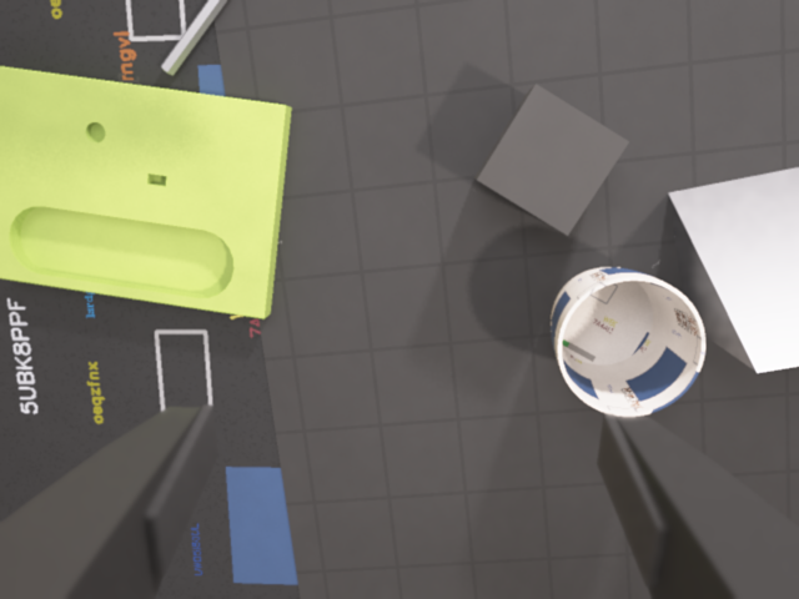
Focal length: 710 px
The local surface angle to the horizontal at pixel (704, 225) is 52°.
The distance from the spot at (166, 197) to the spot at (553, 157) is 176 millimeters.
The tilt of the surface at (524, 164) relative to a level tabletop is 0°.
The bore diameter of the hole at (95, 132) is 9 millimeters.
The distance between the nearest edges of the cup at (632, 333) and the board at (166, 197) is 132 millimeters.
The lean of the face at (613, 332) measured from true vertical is 90°.
